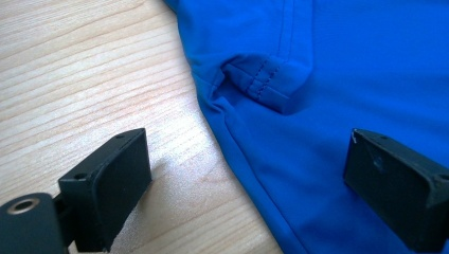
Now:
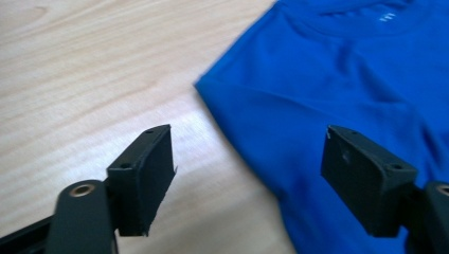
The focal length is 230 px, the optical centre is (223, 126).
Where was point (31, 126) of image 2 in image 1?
[27, 39]
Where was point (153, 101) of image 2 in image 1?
[140, 16]
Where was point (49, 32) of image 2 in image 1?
out of view
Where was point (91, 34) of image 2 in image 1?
out of view
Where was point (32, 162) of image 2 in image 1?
[28, 64]
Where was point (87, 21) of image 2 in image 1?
out of view
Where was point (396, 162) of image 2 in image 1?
on the gripper
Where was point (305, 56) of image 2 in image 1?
out of view
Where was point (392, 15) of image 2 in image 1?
out of view
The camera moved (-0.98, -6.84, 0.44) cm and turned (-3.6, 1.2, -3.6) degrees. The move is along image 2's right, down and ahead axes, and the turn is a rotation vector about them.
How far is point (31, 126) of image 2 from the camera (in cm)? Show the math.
In image 1: (27, 39)
Lens distortion: small
Corrected for the turn = (27, 39) rotated by (3.6, -1.2, 3.6) degrees = (19, 7)
Disparity in y = 7 − 126 = -119 px
Pixels from centre = 7 − 126 = -119 px
Depth = (focal length × move down − pixels from centre × move ahead) ÷ disparity = (230 × (-6.84) − (-119) × 0.44) ÷ (-119) = (-1573.2 − (-52.36)) ÷ (-119) = -1520.84 ÷ (-119) = 12.8 cm
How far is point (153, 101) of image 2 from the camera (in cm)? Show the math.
In image 1: (140, 16)
Lens distortion: small
Corrected for the turn = (140, 16) rotated by (3.6, -1.2, 3.6) degrees = (139, -9)
Disparity in y = -9 − 101 = -110 px
Pixels from centre = -9 − 126 = -135 px
Depth = (focal length × move down − pixels from centre × move ahead) ÷ disparity = (230 × (-6.84) − (-135) × 0.44) ÷ (-110) = (-1573.2 − (-59.4)) ÷ (-110) = -1513.8 ÷ (-110) = 13.8 cm
